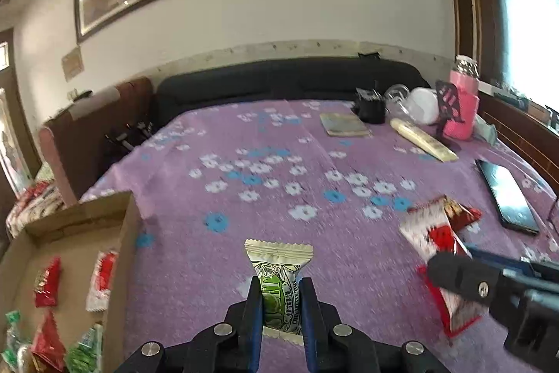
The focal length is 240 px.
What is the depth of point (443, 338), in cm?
12.1
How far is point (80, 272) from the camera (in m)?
0.175
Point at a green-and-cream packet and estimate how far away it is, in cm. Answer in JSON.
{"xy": [280, 283], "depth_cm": 10.1}
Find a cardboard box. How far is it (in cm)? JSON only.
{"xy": [123, 233], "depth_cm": 17.8}
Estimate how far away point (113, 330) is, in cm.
11.9
